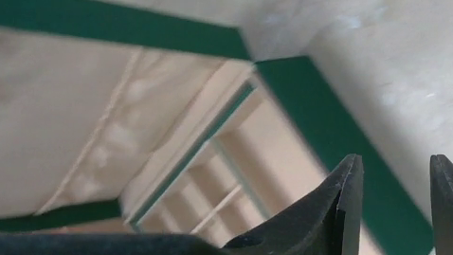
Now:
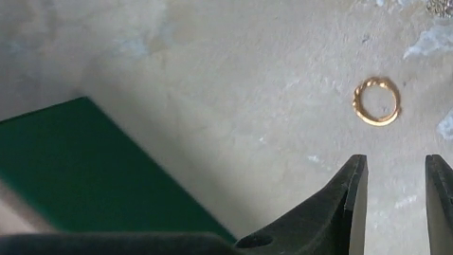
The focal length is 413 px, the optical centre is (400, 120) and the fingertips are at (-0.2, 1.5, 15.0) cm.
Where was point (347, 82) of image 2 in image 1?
out of view
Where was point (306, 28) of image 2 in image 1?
out of view
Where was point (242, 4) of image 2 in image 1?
out of view
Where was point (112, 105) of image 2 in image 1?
[325, 62]
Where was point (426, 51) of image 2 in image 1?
out of view
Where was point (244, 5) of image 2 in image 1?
out of view
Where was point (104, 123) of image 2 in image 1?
[318, 74]
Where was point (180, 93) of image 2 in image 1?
[377, 57]
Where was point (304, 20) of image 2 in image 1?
out of view
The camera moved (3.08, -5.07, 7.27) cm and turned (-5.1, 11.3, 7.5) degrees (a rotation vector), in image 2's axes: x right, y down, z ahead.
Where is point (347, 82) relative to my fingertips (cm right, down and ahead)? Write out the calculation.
In image 1: out of view, so can't triangulate
Depth ≈ 18.5 cm
Right of the camera = (x - centre x) · depth / focal length = (347 - 400) · 18.5 / 413 = -2.4 cm
Down from the camera = (y - centre y) · depth / focal length = (82 - 120) · 18.5 / 413 = -1.7 cm
From the fingertips = (right, down, depth) - fingertips = (-2.4, -1.7, 18.5) - (-0.2, 1.5, 15.0) = (-2.2, -3.2, 3.5) cm
If I closed now, would that point be between the fingertips? no
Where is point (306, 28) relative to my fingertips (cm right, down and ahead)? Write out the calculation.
In image 1: out of view, so can't triangulate
Depth ≈ 18.0 cm
Right of the camera = (x - centre x) · depth / focal length = (306 - 400) · 18.0 / 413 = -4.1 cm
Down from the camera = (y - centre y) · depth / focal length = (28 - 120) · 18.0 / 413 = -4.0 cm
From the fingertips = (right, down, depth) - fingertips = (-4.1, -4.0, 18.0) - (-0.2, 1.5, 15.0) = (-3.9, -5.5, 3.0) cm
If I closed now, would that point be between the fingertips? no
